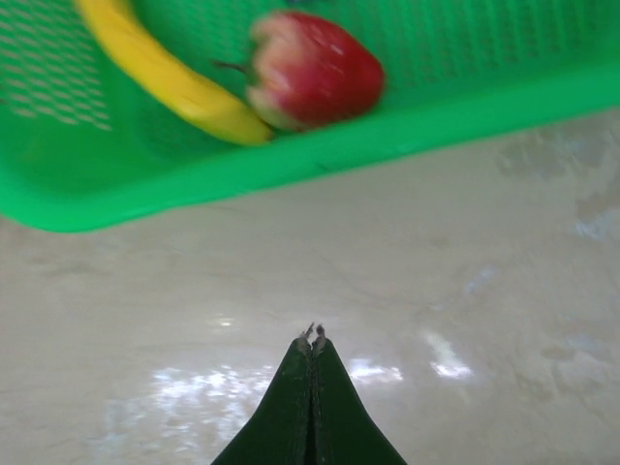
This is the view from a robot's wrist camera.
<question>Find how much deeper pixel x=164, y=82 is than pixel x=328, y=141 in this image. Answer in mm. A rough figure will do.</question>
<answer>67 mm</answer>
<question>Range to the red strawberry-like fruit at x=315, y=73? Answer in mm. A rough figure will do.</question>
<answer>186 mm</answer>
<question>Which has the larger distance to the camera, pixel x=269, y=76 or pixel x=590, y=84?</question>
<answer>pixel x=269, y=76</answer>
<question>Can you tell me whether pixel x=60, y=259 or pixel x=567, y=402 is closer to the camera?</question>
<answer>pixel x=567, y=402</answer>
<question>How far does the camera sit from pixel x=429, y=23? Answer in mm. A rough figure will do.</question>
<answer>224 mm</answer>
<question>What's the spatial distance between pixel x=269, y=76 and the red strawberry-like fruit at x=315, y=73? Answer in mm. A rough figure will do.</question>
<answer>22 mm</answer>
